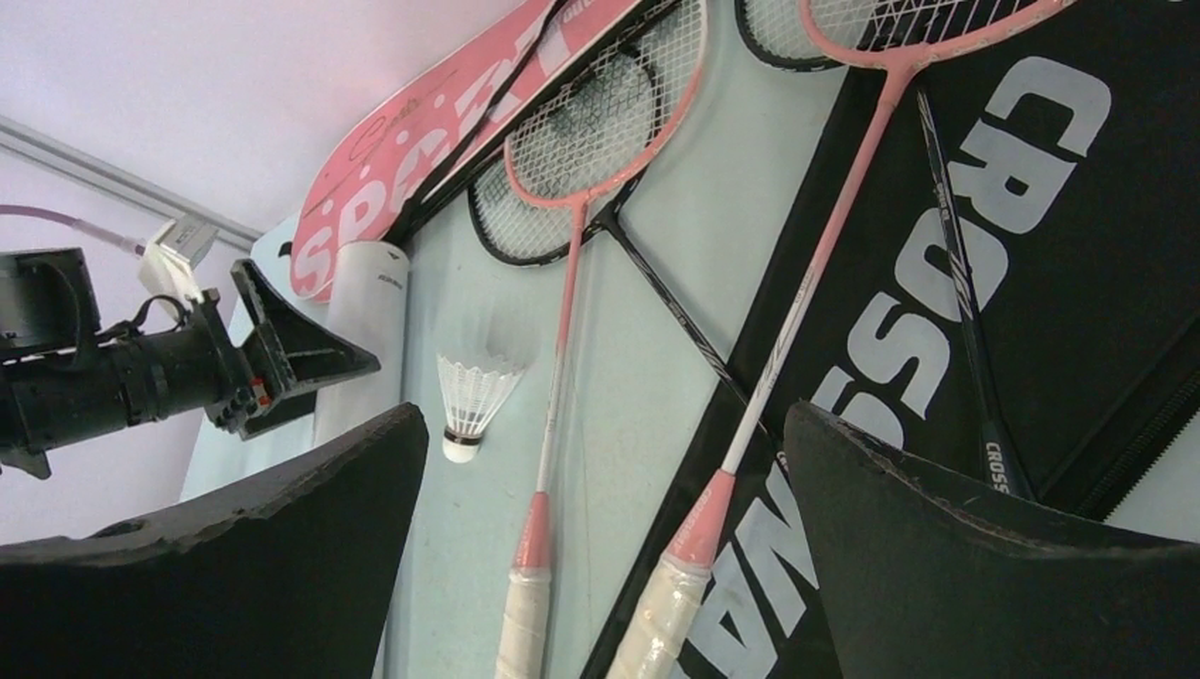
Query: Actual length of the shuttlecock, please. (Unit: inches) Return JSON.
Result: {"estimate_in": 4.0}
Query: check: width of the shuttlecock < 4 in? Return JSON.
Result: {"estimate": true}
